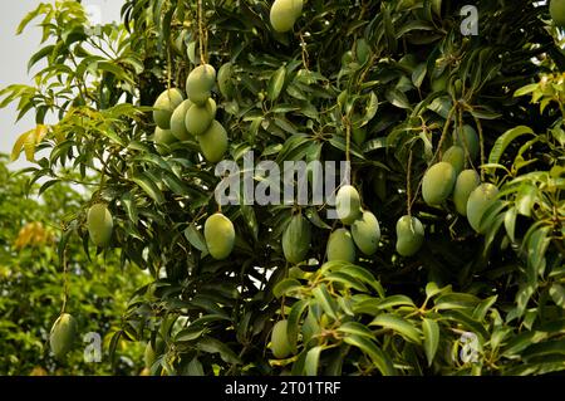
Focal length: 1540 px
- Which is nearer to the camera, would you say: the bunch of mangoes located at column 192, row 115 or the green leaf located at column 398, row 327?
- the green leaf
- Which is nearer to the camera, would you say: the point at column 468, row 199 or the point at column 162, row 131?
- the point at column 468, row 199
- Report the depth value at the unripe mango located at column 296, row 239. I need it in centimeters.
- 338 centimeters
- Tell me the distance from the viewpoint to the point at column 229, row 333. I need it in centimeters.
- 367 centimeters
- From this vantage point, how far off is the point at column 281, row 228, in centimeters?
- 346 centimeters
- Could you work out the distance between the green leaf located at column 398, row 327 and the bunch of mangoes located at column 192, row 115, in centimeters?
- 84 centimeters
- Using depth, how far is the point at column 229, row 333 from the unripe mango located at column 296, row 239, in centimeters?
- 40 centimeters
